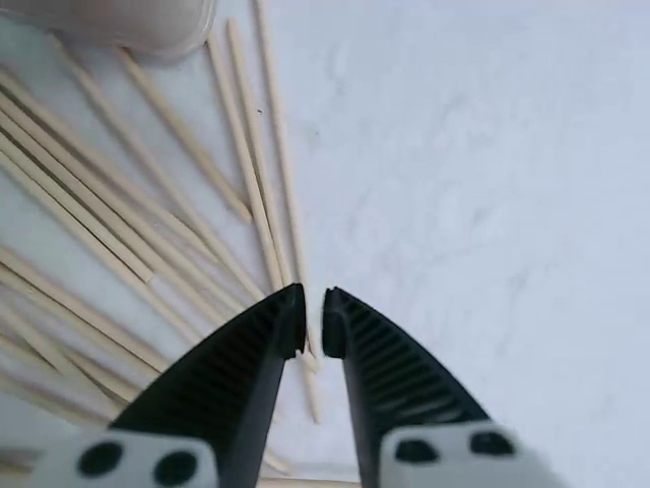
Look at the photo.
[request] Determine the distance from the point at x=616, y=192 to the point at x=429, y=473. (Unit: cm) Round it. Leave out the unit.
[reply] 22
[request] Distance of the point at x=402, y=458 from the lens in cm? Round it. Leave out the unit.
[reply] 7
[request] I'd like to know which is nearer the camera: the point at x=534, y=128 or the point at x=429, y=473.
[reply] point at x=429, y=473
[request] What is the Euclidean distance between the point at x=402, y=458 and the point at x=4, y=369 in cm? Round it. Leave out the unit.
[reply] 21
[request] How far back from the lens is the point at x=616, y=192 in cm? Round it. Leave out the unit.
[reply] 24
